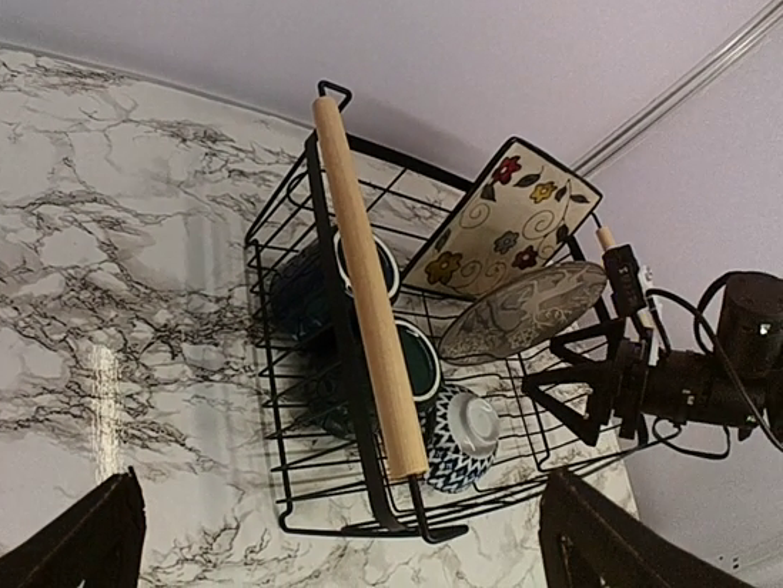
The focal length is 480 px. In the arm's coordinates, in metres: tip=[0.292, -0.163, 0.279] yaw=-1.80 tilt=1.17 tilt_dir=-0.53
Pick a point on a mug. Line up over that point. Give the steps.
Mug: at (461, 444)
Where the gripper would land: (119, 531)
Offset right in the picture ≈ 0.272 m
Offset up in the picture ≈ 0.093 m
Picture right, in the arm's axes = (cos(yaw), sin(yaw)) = (cos(-1.80), sin(-1.80)) = (-0.227, -0.974)
Picture up, in the arm's axes = (-sin(yaw), cos(yaw)) = (0.974, -0.227)
Move = offset right × picture right + offset up × picture up = 0.272 × (-0.227, -0.974) + 0.093 × (0.974, -0.227) = (0.029, -0.286) m
New position = tip + move = (0.292, -0.163) + (0.029, -0.286) = (0.321, -0.449) m
Length of the move = √(0.029² + (-0.286)²) = 0.287 m
Lined up to begin with (within 0.02 m)? 0.287 ≥ 0.02, so no
